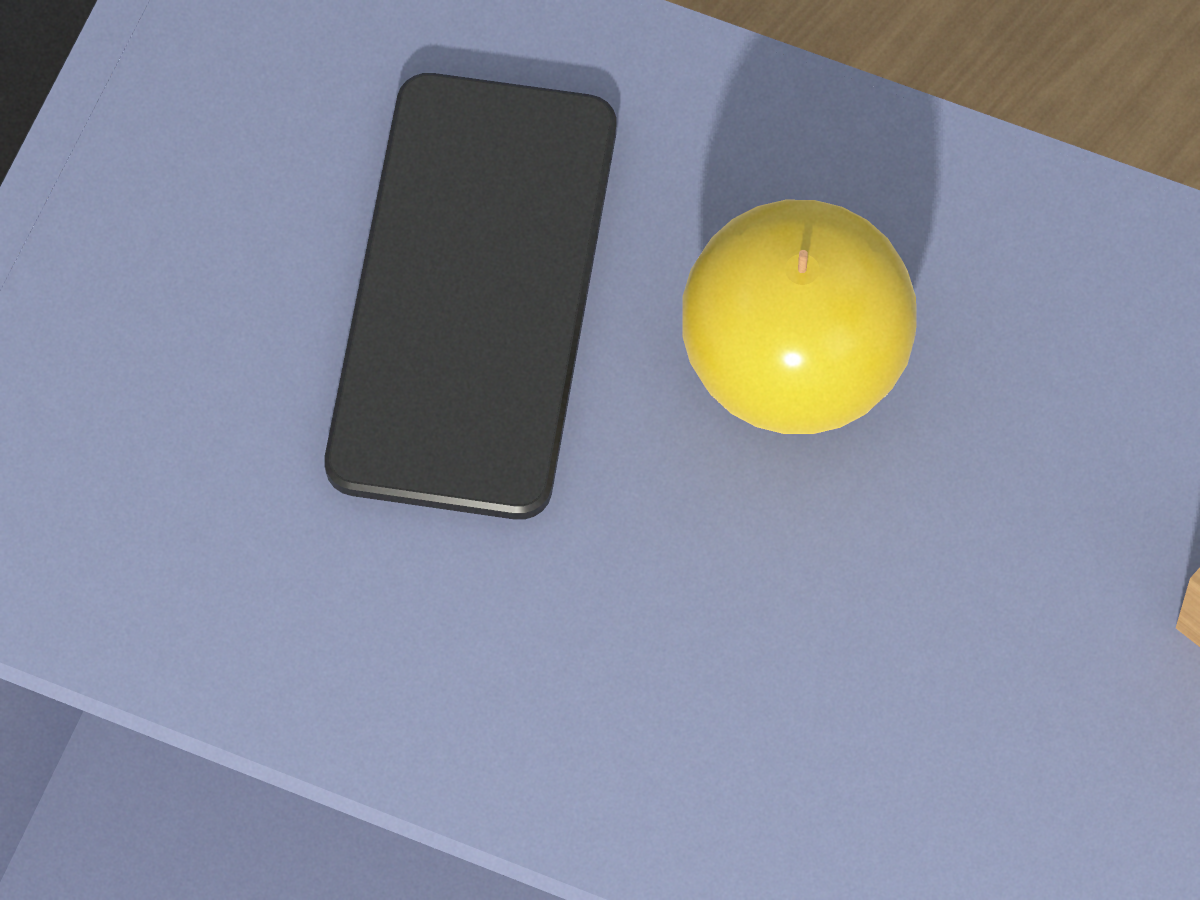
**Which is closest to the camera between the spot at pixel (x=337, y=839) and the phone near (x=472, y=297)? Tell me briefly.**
the phone near (x=472, y=297)

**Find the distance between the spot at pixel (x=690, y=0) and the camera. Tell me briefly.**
213 centimetres.

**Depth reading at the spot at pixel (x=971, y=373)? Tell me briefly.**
Roughly 136 centimetres.

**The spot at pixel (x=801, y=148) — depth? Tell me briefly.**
139 centimetres.

